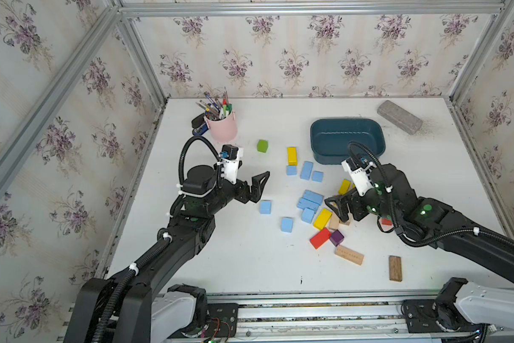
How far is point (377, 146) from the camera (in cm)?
107.0
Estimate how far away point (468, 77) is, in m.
1.18
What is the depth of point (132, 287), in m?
0.43
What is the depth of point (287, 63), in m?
1.15
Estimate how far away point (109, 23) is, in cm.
87.6
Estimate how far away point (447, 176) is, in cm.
101.5
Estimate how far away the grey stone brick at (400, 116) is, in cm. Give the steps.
Real size ≈ 16.5 cm
Edge pixels: (380, 105), (420, 128)
Size in the image = √((420 - 380)² + (128 - 105)²) = 46 px
Focal length ≈ 310 px
Distance from the camera = focal length × real size / size in the image = 310 × 16.5 / 46 = 111.2 cm
